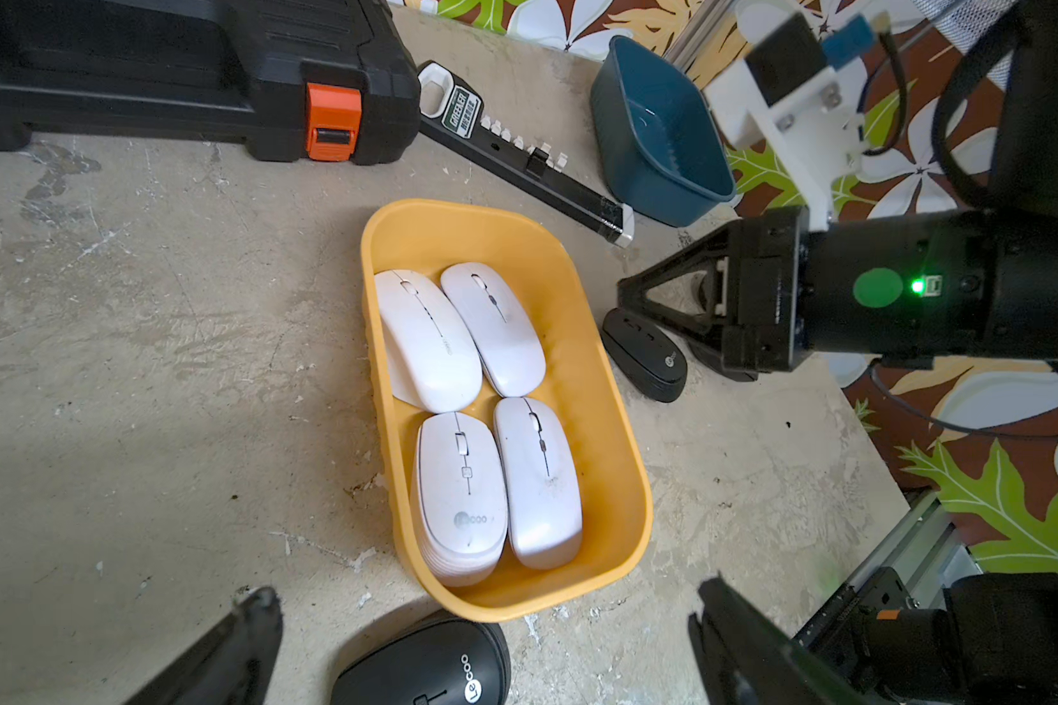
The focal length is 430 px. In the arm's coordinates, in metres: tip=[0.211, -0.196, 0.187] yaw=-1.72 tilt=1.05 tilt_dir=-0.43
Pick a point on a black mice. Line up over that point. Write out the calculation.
Black mice: pixel (419, 697)
Spot straight below the gripper: (357, 621)
Error right in the picture ~ 0.030 m
Error up in the picture ~ -0.031 m
Picture right, in the arm's axes = (cos(yaw), sin(yaw)) = (cos(-1.72), sin(-1.72)) = (-0.149, -0.989)
Picture up, in the arm's axes = (-sin(yaw), cos(yaw)) = (0.989, -0.149)
Move = error right * picture right + error up * picture up = 0.030 * (-0.149, -0.989) + (-0.031) * (0.989, -0.149) = (-0.035, -0.025) m
New position = tip + move = (0.211, -0.196) + (-0.035, -0.025) = (0.176, -0.221) m
Distance to move = sqrt((-0.035)**2 + (-0.025)**2) = 0.043 m
Lined up before the move (within 0.02 m)? 0.043 >= 0.02, so no
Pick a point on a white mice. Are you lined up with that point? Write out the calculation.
White mice: pixel (483, 298)
Spot straight below the gripper: (357, 621)
Error right in the picture ~ 0.057 m
Error up in the picture ~ 0.202 m
Picture right, in the arm's axes = (cos(yaw), sin(yaw)) = (cos(-1.72), sin(-1.72)) = (-0.149, -0.989)
Picture up, in the arm's axes = (-sin(yaw), cos(yaw)) = (0.989, -0.149)
Move = error right * picture right + error up * picture up = 0.057 * (-0.149, -0.989) + 0.202 * (0.989, -0.149) = (0.191, -0.086) m
New position = tip + move = (0.211, -0.196) + (0.191, -0.086) = (0.402, -0.282) m
Distance to move = sqrt(0.191**2 + (-0.086)**2) = 0.209 m
Lined up (within 0.02 m)? 0.209 >= 0.02, so no
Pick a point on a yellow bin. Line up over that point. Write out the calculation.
Yellow bin: pixel (419, 235)
Spot straight below the gripper: (357, 621)
Error right in the picture ~ 0.001 m
Error up in the picture ~ 0.229 m
Picture right, in the arm's axes = (cos(yaw), sin(yaw)) = (cos(-1.72), sin(-1.72)) = (-0.149, -0.989)
Picture up, in the arm's axes = (-sin(yaw), cos(yaw)) = (0.989, -0.149)
Move = error right * picture right + error up * picture up = 0.001 * (-0.149, -0.989) + 0.229 * (0.989, -0.149) = (0.226, -0.035) m
New position = tip + move = (0.211, -0.196) + (0.226, -0.035) = (0.437, -0.231) m
Distance to move = sqrt(0.226**2 + (-0.035)**2) = 0.229 m
Lined up before the move (within 0.02 m)? 0.229 >= 0.02, so no
